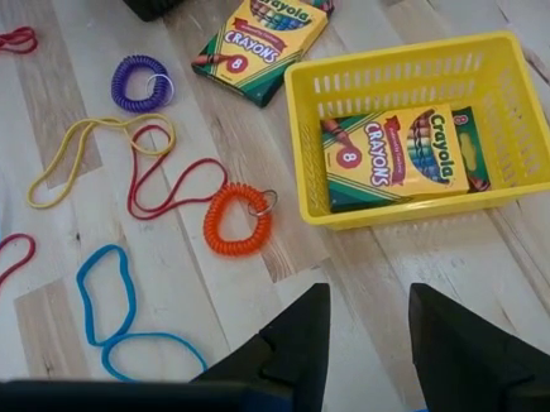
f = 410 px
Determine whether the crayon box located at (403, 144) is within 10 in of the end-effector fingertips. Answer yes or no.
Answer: Yes
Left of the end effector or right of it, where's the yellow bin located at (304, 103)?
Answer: Left
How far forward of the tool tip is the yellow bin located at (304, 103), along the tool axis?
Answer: 7.9 in
